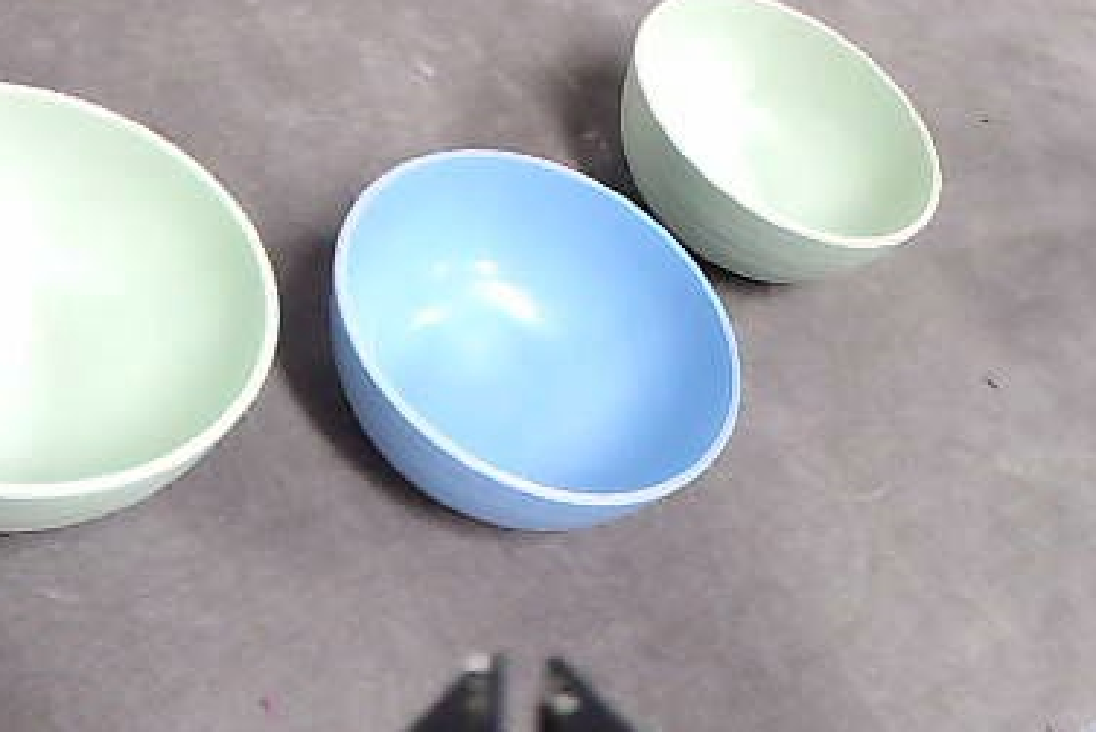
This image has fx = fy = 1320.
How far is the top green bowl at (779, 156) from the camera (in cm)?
53.4
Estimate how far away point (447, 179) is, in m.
0.43
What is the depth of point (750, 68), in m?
0.57
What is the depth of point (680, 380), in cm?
43.5
